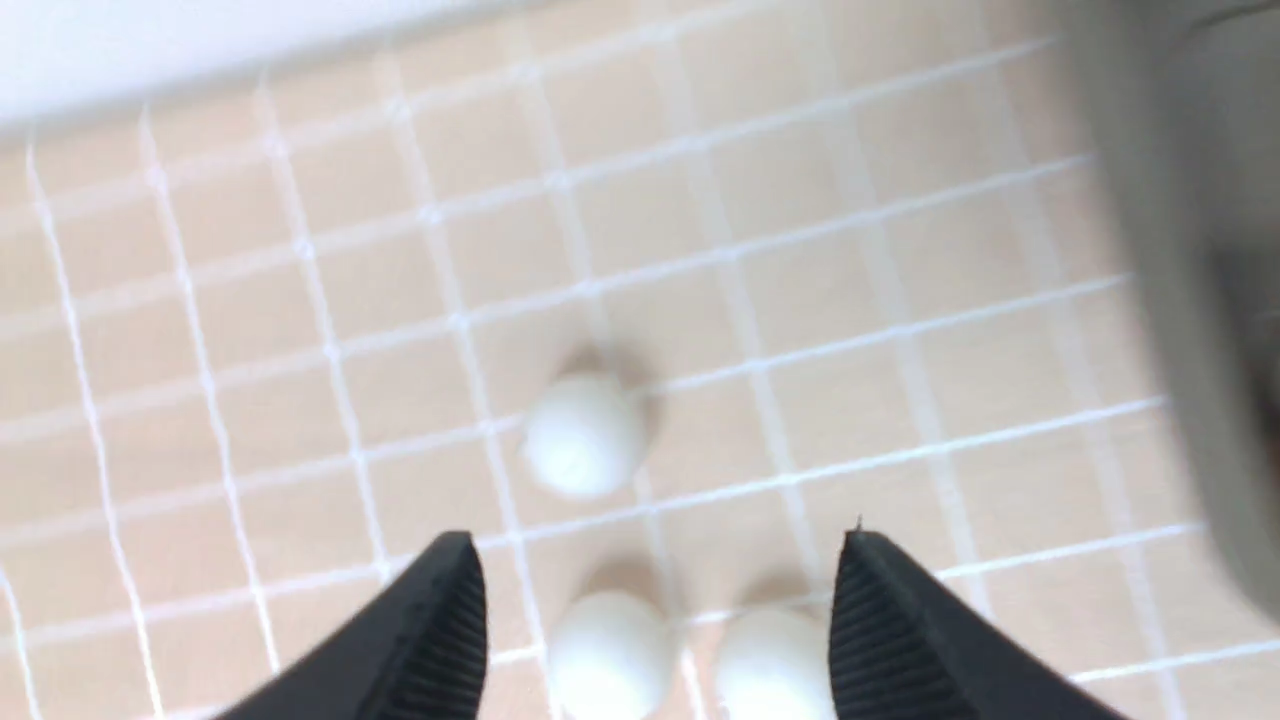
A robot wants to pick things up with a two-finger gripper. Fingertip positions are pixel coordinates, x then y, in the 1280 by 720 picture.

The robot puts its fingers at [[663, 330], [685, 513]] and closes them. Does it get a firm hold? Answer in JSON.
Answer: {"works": false, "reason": "slips"}

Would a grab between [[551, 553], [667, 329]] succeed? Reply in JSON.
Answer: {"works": true}

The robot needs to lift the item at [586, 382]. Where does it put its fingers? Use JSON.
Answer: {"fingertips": [[577, 346], [607, 526]]}

